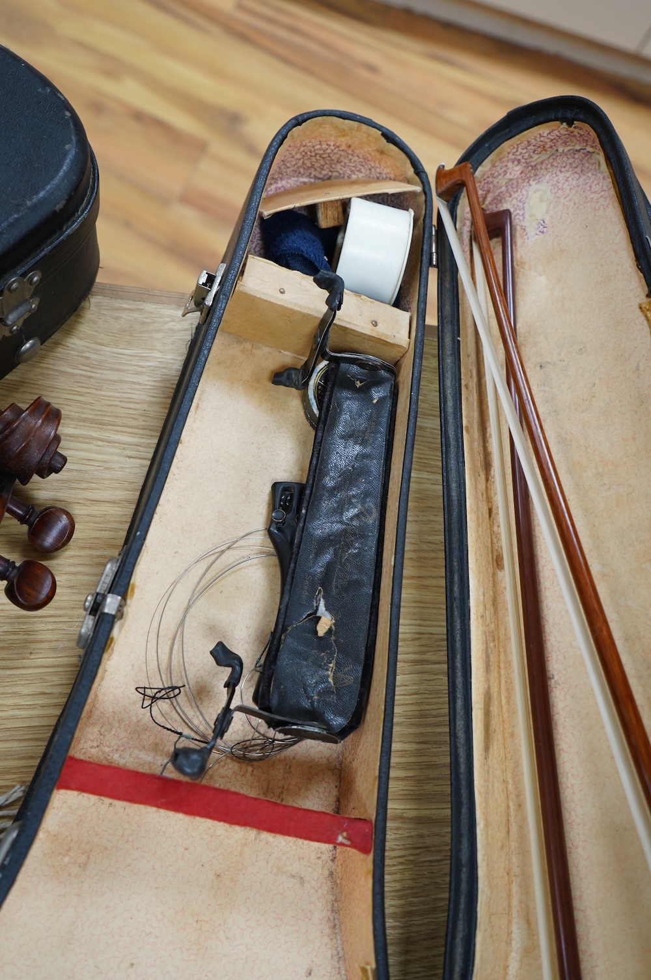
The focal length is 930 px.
the blue folded cloth at pixel x=295, y=242 or the red felt strip at pixel x=215, y=803 nearer camera - The red felt strip.
the case latch at pixel x=101, y=603 vs the white plastic tape roll at pixel x=375, y=249 nearer - The case latch.
lens-to-coiled violin string at pixel x=179, y=659 distance - 0.556 m.
nearer item, the point at x=177, y=333 vs the point at x=498, y=739 - The point at x=498, y=739.
estimated 3D distance, the red felt strip at pixel x=215, y=803 to the white plastic tape roll at pixel x=375, y=249 - 0.371 m.
depth of the point at x=333, y=621 - 0.545 m.
the point at x=576, y=444 depth value - 0.591 m.
